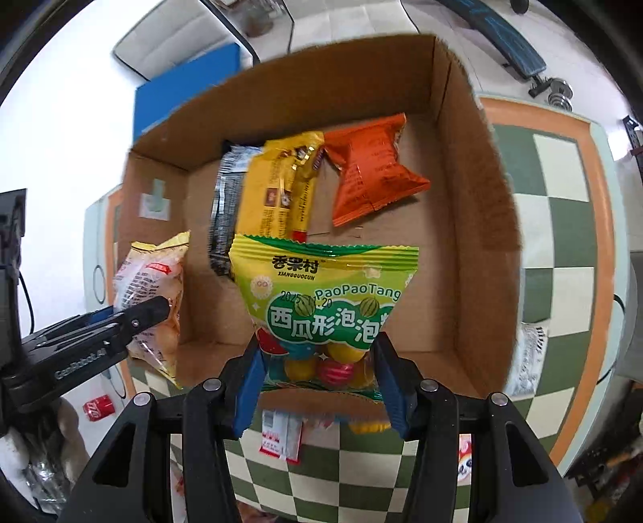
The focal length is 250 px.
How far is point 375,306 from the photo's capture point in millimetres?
90

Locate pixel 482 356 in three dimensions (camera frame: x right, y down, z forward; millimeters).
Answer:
(102, 55, 131)

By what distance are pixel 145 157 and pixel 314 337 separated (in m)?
0.298

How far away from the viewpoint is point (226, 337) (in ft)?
0.885

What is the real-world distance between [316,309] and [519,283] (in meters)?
0.094

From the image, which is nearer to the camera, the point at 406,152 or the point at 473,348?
the point at 473,348

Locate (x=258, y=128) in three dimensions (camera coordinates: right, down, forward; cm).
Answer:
(-7.3, -15.7, 23.0)

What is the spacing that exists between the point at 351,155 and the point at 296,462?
372mm

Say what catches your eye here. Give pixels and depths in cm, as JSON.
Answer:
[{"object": "green gumball bag", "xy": [325, 306], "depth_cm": 9.1}]

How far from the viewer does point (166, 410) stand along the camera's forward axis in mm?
60

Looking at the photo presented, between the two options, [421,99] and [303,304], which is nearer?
[303,304]

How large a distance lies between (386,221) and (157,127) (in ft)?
0.854

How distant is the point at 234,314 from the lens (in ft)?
0.872

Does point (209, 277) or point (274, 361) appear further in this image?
point (209, 277)

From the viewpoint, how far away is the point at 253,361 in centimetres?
9.0

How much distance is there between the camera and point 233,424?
6.0cm

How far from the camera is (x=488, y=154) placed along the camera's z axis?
0.099 m

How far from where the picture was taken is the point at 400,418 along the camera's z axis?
0.068m
